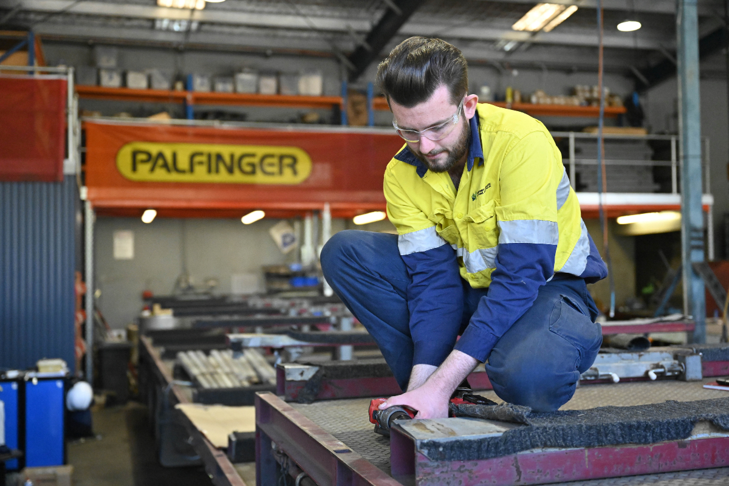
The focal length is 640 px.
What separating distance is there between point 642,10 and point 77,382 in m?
7.96

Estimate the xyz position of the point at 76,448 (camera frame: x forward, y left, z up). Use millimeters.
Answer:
(4609, 2067, -1470)

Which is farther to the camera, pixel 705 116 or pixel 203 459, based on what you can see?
pixel 705 116

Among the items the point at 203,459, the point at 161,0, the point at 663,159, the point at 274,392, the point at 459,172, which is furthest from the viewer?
the point at 663,159

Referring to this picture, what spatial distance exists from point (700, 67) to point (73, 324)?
34.0 ft

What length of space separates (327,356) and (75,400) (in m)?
1.88

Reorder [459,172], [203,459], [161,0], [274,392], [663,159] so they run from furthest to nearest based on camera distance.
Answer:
[663,159] > [161,0] > [274,392] > [203,459] > [459,172]

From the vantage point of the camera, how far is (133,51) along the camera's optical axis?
9.57 metres

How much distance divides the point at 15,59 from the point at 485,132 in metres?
7.53

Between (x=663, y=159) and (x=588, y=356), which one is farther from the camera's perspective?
(x=663, y=159)

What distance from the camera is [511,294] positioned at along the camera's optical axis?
4.43 ft

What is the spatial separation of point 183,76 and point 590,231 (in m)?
7.29

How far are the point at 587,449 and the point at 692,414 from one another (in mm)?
221

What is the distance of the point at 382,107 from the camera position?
10.3 m

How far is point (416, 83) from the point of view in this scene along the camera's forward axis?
4.61 ft

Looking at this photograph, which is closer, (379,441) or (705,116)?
(379,441)

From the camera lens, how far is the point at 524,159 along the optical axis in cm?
140

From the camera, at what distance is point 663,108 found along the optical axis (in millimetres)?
11227

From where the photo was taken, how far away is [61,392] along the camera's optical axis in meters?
4.05

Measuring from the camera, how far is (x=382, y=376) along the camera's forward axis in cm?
200

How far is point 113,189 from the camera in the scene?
23.1 feet

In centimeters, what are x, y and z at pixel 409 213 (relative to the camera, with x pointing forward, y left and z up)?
(170, -12, 8)

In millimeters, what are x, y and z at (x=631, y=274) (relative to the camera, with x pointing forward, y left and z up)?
(11141, -4627, -542)
